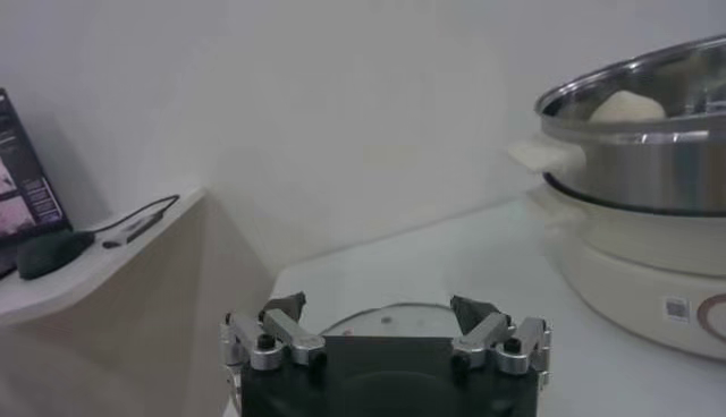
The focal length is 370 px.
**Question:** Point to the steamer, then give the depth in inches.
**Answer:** (647,181), 11.0 inches

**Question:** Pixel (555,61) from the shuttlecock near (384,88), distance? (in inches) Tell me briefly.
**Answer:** I can't spot any shuttlecock.

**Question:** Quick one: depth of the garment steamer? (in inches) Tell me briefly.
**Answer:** I can't tell, because I don't see any garment steamer.

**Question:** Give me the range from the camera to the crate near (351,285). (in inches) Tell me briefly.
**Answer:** I don't see any crate in this image.

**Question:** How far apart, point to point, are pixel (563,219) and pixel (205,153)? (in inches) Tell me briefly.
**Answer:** Roughly 23.1 inches in a straight line.

